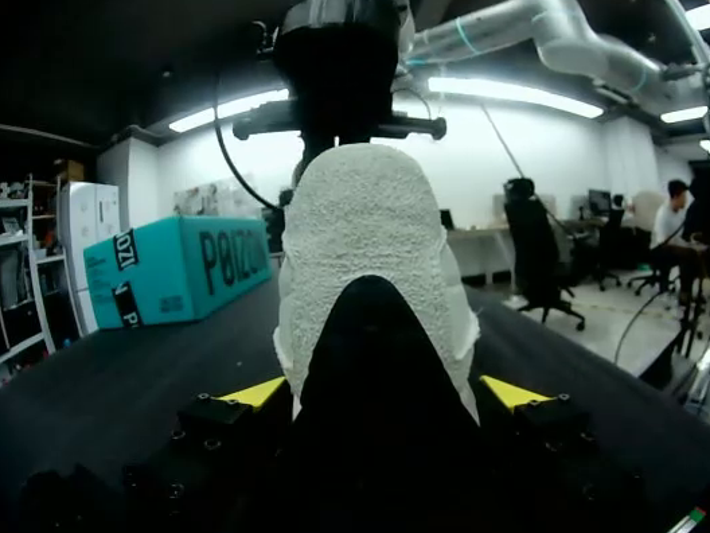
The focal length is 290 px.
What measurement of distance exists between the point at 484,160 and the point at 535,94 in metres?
1.231

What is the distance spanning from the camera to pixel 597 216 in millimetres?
2932

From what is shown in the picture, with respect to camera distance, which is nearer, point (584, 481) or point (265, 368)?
point (584, 481)

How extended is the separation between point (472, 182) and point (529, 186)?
155.3 cm

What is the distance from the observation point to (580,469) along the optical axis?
37mm

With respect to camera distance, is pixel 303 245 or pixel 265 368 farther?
pixel 265 368

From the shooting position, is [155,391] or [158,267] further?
[158,267]

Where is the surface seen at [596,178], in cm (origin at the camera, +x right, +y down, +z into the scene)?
(361.0, -142.9, 301.2)

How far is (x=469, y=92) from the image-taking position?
2798mm

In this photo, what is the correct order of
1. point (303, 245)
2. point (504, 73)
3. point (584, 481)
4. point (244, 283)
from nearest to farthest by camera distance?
point (584, 481) < point (303, 245) < point (244, 283) < point (504, 73)

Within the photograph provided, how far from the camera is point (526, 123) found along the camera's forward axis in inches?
116.54

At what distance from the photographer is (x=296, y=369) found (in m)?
0.099

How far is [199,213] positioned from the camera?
3.134m

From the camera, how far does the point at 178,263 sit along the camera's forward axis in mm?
358

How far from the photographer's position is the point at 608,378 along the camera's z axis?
0.342 feet

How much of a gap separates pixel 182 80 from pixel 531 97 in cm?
414.5

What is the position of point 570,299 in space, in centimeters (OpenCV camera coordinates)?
(202.7, 29.2, 210.9)

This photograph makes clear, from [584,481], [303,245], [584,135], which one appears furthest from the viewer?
[584,135]

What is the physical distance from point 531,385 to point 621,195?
10.704 ft

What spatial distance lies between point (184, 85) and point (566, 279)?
401.2cm

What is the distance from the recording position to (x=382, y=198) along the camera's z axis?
0.103m

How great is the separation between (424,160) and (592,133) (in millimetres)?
3025

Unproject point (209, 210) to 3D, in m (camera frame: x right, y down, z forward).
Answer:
(-1.802, -0.693, 3.124)
